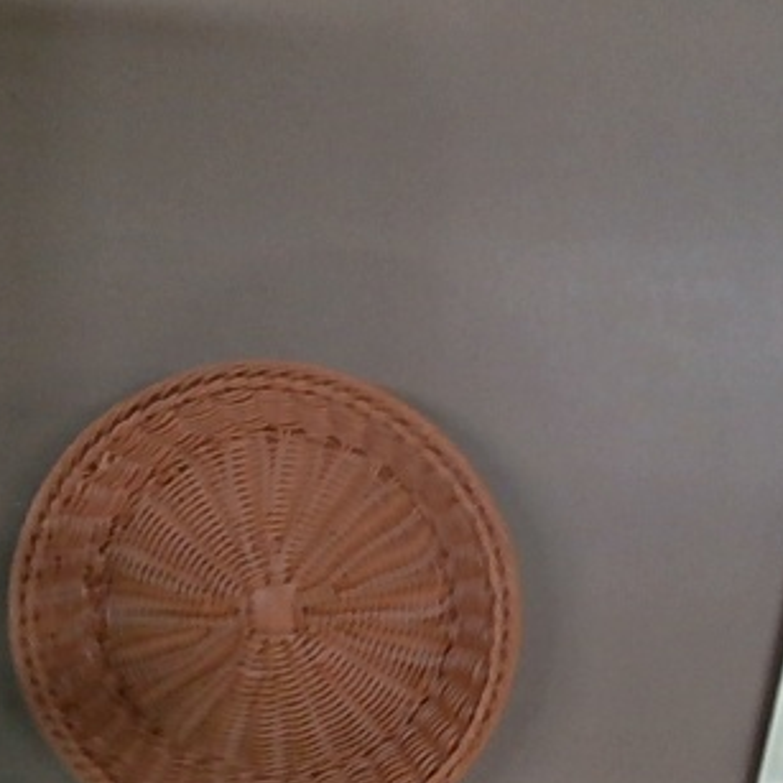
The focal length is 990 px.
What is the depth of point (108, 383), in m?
0.602
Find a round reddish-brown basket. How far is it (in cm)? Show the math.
Pixel: (269, 600)
Edges: (11, 610), (519, 610)
Apparent span = 519 - 11 = 508 px
Actual span ≈ 29.1 cm
Distance = focal length × actual span / apparent span = 990 × 29.1 / 508 = 56.7 cm
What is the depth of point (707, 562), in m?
0.618
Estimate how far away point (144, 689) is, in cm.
61.4
